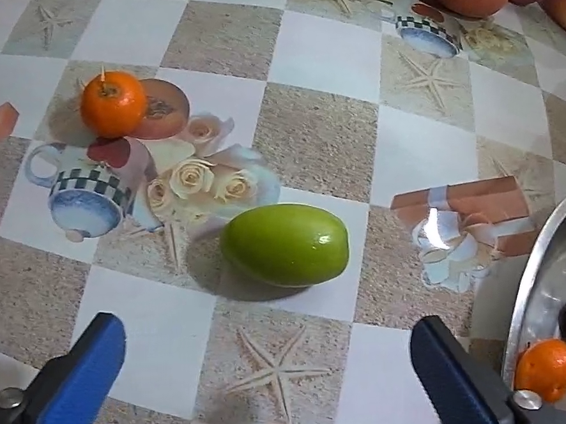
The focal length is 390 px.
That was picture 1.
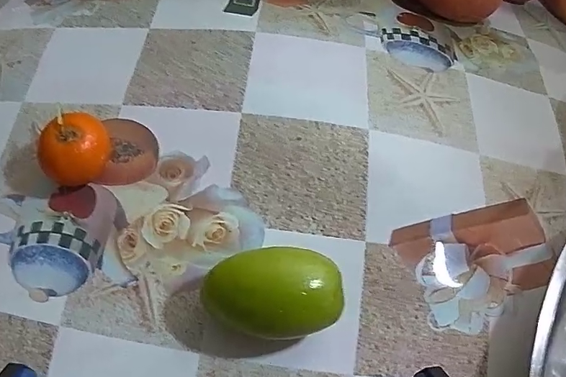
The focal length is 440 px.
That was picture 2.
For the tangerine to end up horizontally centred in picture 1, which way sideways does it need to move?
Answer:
left
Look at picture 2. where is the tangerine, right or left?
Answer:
left
